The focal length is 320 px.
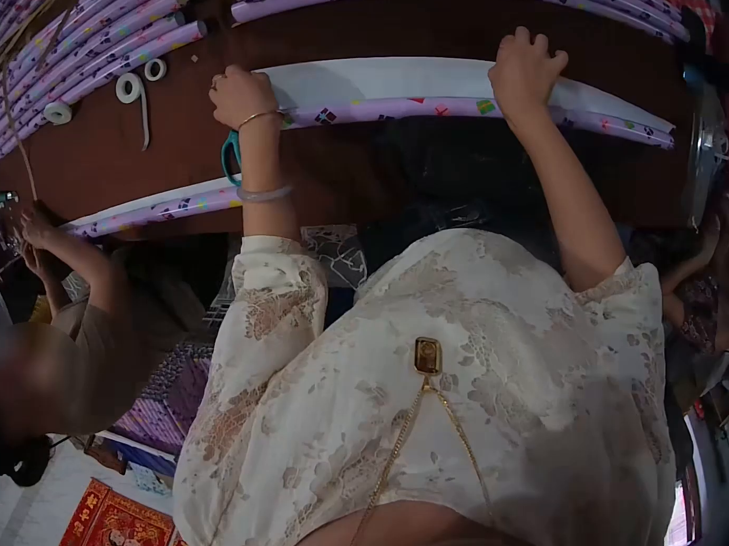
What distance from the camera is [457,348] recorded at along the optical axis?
0.685 ft

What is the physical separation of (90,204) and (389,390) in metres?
0.671

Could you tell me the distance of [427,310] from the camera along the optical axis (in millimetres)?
227

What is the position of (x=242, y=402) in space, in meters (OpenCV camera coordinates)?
(-0.086, 0.096, 0.210)

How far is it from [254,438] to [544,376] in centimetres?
18.6

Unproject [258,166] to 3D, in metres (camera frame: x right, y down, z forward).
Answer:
(-0.112, -0.116, 0.322)

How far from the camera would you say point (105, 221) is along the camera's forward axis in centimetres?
47.9

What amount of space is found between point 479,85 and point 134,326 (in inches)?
29.09

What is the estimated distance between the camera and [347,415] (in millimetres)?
177

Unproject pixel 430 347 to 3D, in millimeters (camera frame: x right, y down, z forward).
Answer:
(45, 49, 208)

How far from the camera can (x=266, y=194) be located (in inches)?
13.07

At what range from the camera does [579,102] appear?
0.335m

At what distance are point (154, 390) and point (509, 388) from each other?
1315mm

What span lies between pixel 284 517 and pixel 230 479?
4.3cm

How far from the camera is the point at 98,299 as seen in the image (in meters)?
0.464

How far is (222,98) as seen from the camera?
0.323 meters

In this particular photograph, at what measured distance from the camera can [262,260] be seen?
0.327 m
